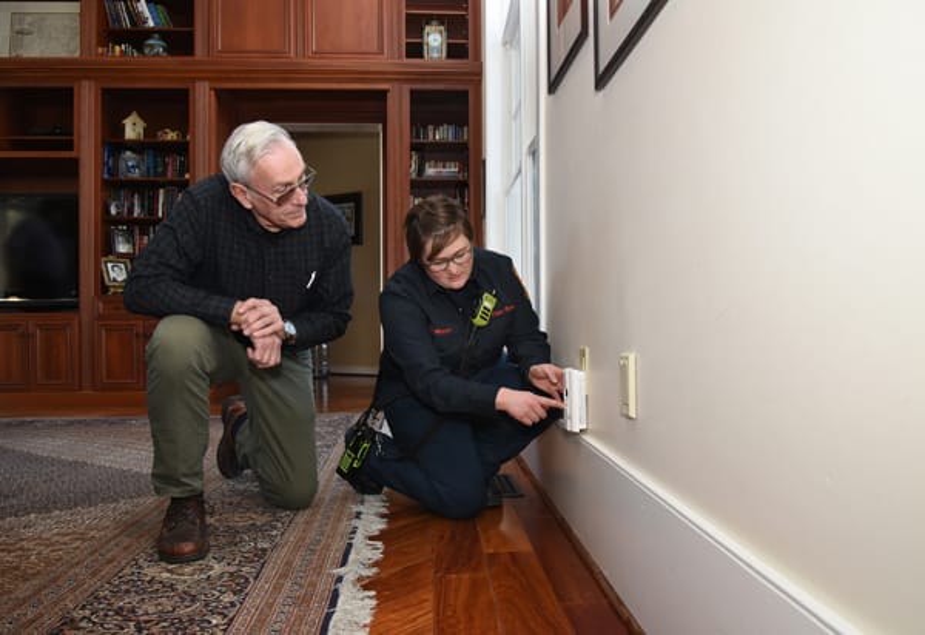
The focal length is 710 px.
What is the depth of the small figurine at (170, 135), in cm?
481.6
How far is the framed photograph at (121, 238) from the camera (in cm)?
478.5
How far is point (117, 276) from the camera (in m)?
4.656
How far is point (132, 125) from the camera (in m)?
4.828
